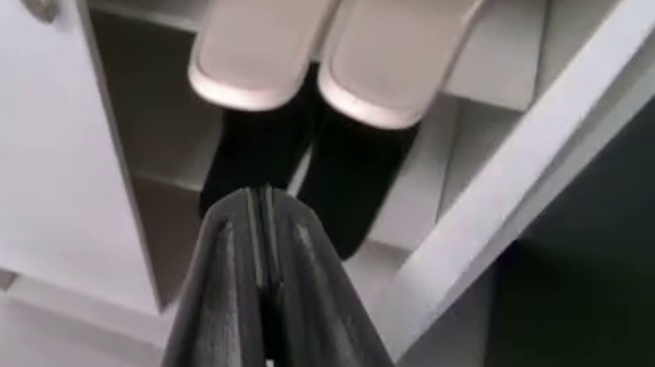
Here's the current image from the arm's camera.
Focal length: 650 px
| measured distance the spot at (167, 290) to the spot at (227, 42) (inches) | 18 |
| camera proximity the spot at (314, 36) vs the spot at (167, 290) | spot at (314, 36) |
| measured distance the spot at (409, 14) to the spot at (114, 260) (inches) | 17 |
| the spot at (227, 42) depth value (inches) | 17 |
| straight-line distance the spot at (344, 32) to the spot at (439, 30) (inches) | 2 |
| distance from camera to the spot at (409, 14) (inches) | 17 |
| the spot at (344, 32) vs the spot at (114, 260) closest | spot at (344, 32) |
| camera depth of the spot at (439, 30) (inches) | 17 |
